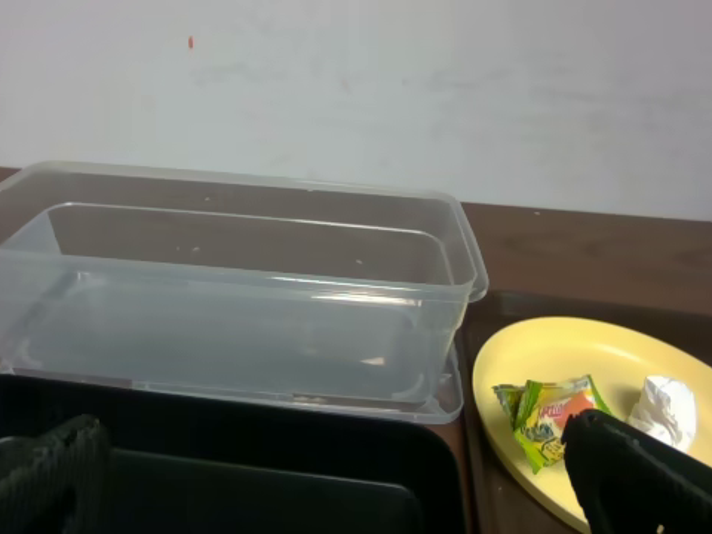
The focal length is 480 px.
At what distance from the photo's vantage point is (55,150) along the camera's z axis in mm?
584

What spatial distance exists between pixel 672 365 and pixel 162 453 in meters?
0.346

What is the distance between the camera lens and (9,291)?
273 millimetres

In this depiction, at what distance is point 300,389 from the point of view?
1.019ft

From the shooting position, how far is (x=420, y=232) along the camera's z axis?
374 mm

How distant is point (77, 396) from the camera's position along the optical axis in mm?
260

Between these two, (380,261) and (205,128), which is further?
(205,128)

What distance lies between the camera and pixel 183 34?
513mm

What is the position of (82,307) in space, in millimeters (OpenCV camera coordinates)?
(-164, 24, 280)

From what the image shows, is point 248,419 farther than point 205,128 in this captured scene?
No

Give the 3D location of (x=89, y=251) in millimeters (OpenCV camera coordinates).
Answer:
(-226, -13, 396)

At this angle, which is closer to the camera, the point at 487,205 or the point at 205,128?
the point at 205,128

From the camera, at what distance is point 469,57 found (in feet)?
1.721

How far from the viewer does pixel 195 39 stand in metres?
0.515

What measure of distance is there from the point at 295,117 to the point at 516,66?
25.1 centimetres

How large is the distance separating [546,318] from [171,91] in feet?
1.526

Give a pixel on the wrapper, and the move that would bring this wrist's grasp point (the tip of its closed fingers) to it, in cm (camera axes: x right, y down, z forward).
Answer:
(546, 420), offset (11.2, 5.2, 17.9)

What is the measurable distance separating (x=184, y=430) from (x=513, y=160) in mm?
481
